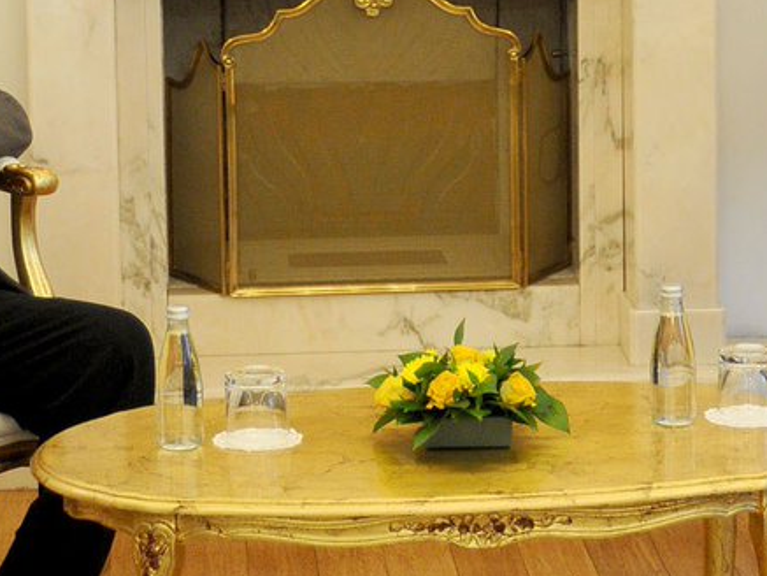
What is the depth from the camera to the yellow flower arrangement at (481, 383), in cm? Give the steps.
Opposite edges: (373, 425), (566, 408)
Real size parallel to the image plane ≈ 24.6 cm
Size in pixels = √((566 − 373)² + (425 − 408)²) = 194 px
Focal length ≈ 2090 px
Depth = focal length × real size / size in pixels = 2090 × 24.6 / 194 = 265.0 cm
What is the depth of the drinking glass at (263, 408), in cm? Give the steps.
Opposite edges: (214, 439), (302, 439)
Real size parallel to the image plane ≈ 11.6 cm
Size in pixels = 302 − 214 = 88 px
Depth = focal length × real size / size in pixels = 2090 × 11.6 / 88 = 275.5 cm
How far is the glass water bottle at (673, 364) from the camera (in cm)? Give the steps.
Opposite edges: (673, 284), (673, 427)
Real size parallel to the image plane ≈ 18.9 cm
Size in pixels = 427 − 284 = 143 px
Depth = focal length × real size / size in pixels = 2090 × 18.9 / 143 = 276.2 cm
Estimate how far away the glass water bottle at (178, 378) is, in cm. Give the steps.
Opposite edges: (178, 304), (178, 452)
Real size parallel to the image plane ≈ 19.1 cm
Size in pixels = 452 − 304 = 148 px
Depth = focal length × real size / size in pixels = 2090 × 19.1 / 148 = 269.7 cm
